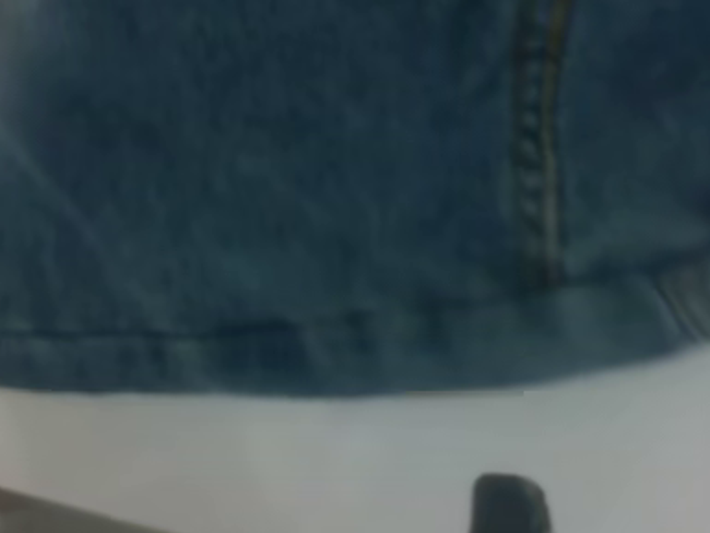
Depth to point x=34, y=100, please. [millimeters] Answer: Looks like 309 mm.
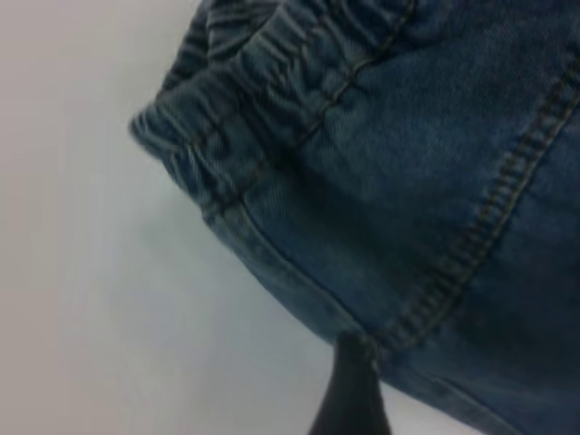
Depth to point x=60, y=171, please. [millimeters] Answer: Looks like 308 mm.
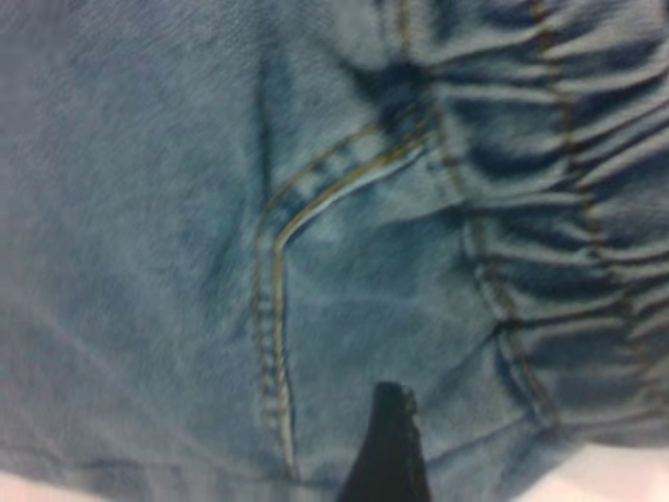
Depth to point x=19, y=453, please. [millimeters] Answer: Looks like 266 mm.
